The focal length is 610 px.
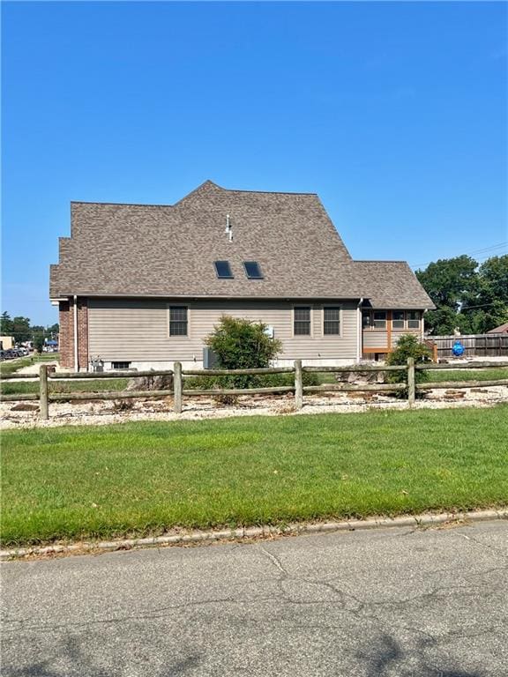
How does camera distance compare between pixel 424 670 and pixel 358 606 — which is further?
pixel 358 606

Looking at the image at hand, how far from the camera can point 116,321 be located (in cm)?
2531

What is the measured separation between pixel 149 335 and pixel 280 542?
21.0 meters

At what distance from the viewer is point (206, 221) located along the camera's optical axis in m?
29.2

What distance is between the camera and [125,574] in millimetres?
4629

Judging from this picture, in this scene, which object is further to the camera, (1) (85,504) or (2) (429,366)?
(2) (429,366)

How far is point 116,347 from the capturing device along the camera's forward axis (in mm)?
25344

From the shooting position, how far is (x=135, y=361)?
1005 inches

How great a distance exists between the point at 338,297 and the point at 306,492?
21.5m

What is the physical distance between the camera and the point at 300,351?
27.5 meters

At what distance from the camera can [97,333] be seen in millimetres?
25078

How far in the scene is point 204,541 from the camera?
17.5 feet

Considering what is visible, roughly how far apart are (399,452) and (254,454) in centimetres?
202

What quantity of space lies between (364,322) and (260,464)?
23.2 metres

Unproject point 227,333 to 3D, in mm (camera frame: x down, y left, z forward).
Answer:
(-129, 694, 16219)

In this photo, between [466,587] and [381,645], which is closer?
[381,645]

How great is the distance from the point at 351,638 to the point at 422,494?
3.02 m

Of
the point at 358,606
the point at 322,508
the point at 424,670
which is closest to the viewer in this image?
the point at 424,670

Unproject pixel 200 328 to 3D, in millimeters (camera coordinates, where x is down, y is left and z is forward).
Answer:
(-440, 2315, 26391)

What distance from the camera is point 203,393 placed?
12844mm

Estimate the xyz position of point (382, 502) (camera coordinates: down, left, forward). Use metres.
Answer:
(1.63, -1.28, 6.07)

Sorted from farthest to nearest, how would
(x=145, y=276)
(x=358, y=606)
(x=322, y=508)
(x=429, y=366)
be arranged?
(x=145, y=276), (x=429, y=366), (x=322, y=508), (x=358, y=606)

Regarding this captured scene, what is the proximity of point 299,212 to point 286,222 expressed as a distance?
125cm
